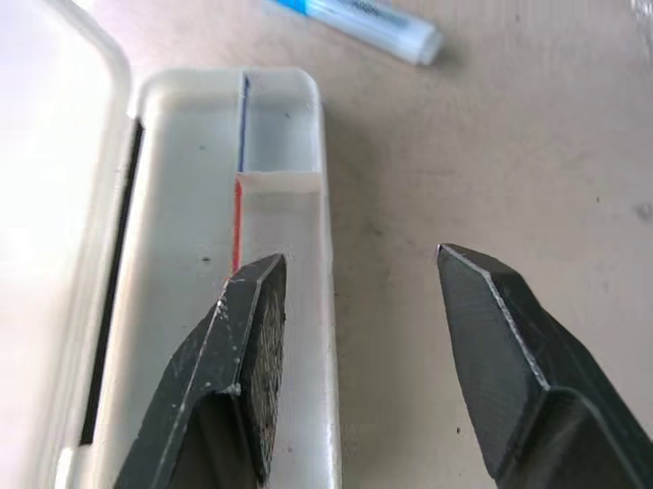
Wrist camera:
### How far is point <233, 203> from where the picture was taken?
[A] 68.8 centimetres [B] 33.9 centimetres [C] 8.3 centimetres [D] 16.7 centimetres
D

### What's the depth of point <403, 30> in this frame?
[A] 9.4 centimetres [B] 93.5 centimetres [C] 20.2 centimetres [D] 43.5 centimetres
C

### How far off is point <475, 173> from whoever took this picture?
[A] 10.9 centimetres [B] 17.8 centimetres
B

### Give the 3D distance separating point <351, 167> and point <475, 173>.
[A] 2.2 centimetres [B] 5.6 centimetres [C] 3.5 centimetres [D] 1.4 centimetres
B

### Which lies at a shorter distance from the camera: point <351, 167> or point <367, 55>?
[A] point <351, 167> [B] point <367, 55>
A

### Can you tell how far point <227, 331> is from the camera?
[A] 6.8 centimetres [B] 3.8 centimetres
A

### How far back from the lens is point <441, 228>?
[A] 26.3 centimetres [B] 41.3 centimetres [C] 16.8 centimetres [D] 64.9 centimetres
C

